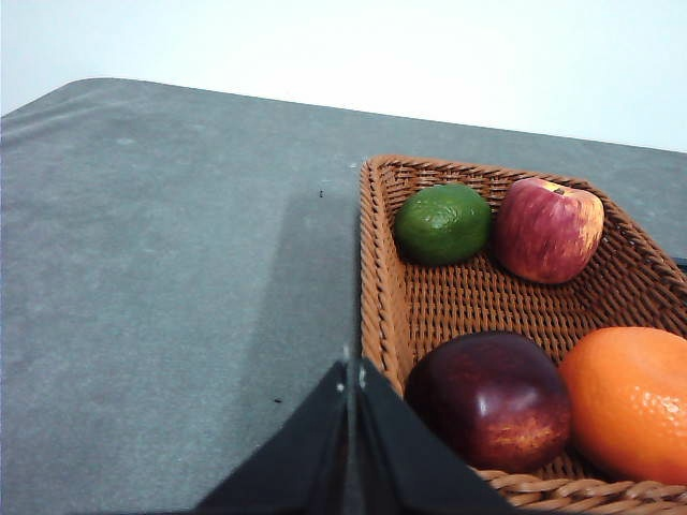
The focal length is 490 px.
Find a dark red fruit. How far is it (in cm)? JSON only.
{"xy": [490, 398], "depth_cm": 19.0}
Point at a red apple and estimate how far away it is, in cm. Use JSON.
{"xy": [549, 229], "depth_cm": 32.4}
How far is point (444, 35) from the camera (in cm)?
65.2
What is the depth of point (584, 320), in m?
0.332
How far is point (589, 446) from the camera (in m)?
0.215
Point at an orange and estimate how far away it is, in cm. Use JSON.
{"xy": [629, 398], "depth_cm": 20.5}
